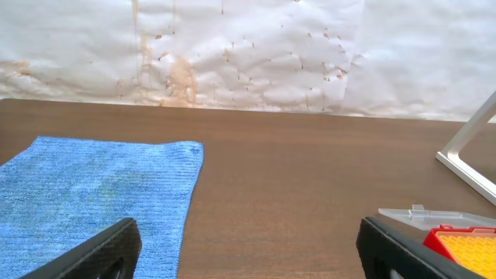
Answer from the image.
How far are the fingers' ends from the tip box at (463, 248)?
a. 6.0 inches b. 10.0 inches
b.
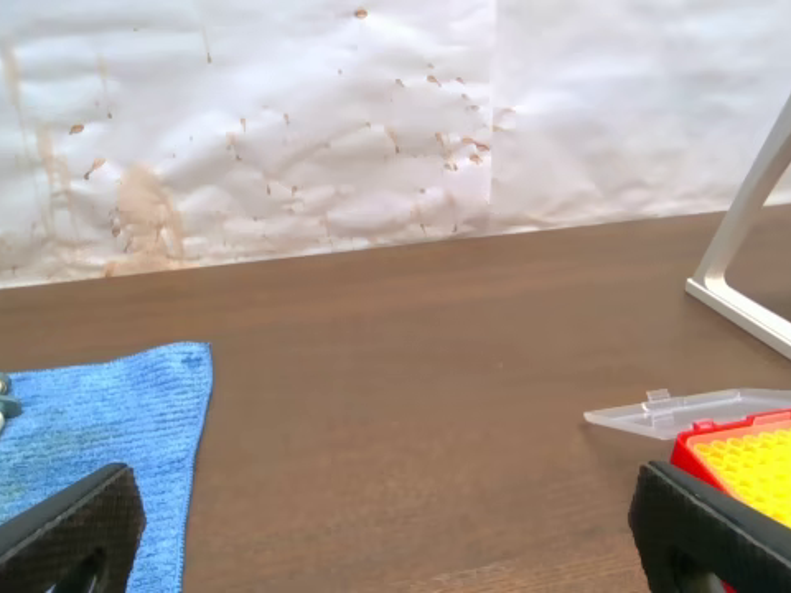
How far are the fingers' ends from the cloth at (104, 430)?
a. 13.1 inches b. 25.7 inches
a.
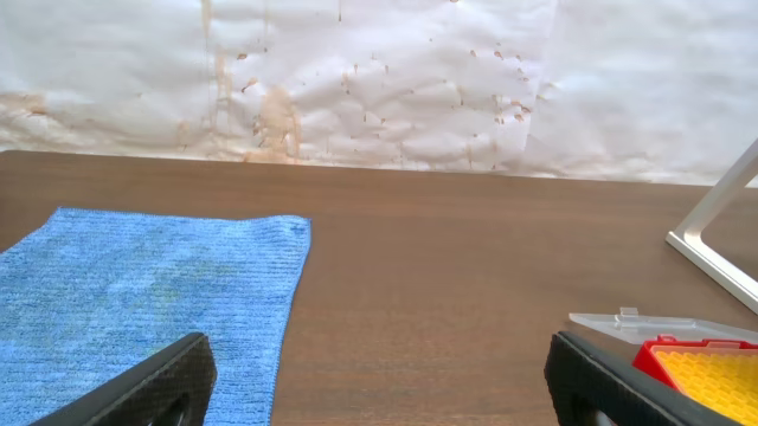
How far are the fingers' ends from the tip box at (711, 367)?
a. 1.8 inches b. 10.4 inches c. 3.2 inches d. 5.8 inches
b.
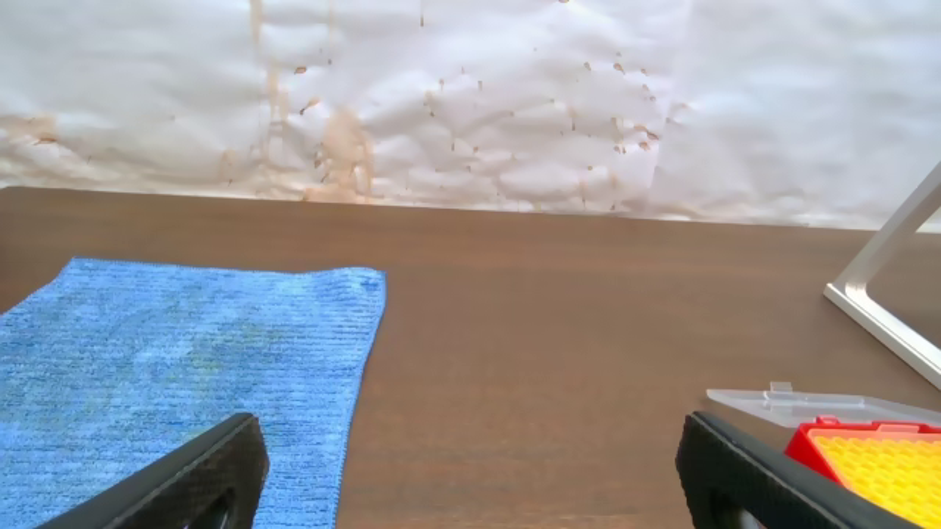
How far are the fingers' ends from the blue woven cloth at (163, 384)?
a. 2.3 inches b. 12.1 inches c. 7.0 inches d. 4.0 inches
b.
